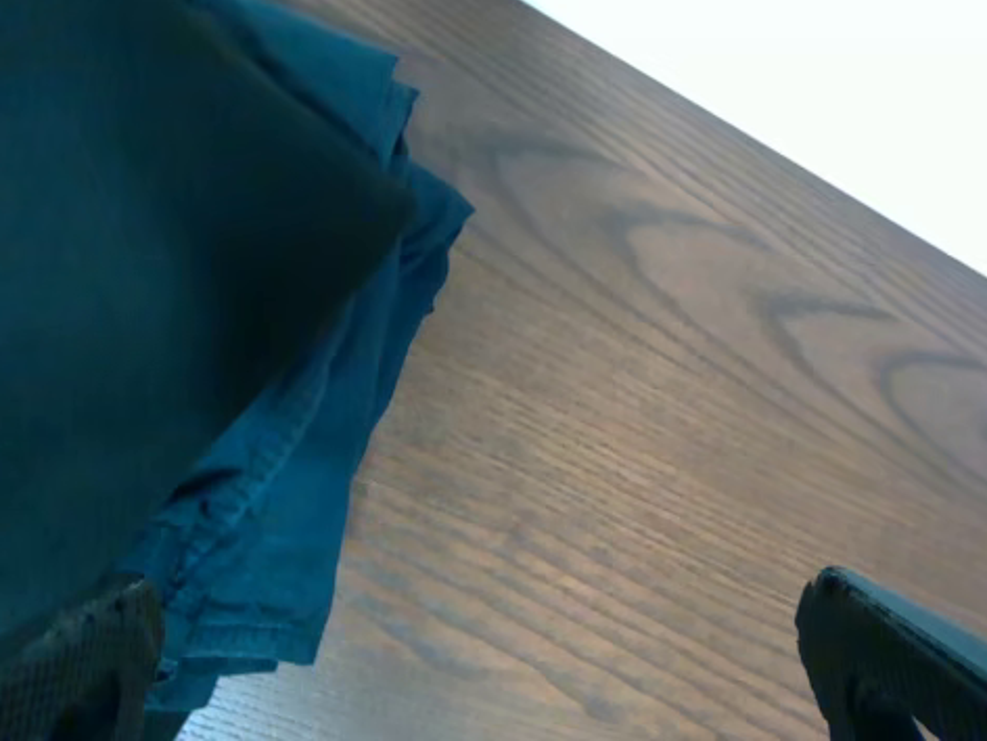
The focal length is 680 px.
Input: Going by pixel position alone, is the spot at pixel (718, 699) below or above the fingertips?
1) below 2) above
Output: 1
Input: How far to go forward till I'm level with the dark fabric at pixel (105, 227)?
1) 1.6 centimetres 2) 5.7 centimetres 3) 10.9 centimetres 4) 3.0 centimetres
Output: 3
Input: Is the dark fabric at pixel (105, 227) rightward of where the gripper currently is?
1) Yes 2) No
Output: 2
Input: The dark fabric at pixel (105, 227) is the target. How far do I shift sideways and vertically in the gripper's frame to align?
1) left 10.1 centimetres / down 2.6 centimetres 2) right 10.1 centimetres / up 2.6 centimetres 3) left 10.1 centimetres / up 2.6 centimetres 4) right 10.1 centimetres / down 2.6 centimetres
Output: 3
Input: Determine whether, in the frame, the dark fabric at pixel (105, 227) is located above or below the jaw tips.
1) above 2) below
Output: 1
